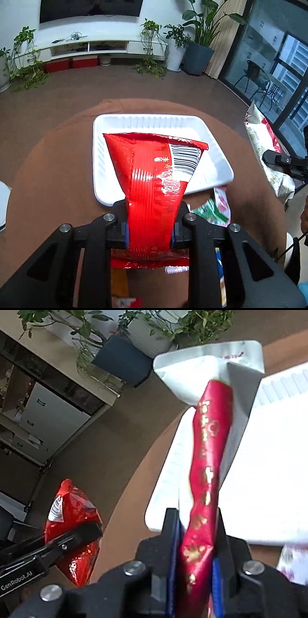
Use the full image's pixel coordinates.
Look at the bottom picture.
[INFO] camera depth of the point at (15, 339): 2.34 metres
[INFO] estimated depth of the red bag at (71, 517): 0.26 metres
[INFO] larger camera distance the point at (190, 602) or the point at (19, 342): the point at (19, 342)
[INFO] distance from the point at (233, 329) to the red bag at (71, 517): 1.63 metres
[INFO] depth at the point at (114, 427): 2.49 metres
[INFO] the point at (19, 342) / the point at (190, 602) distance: 2.97 metres
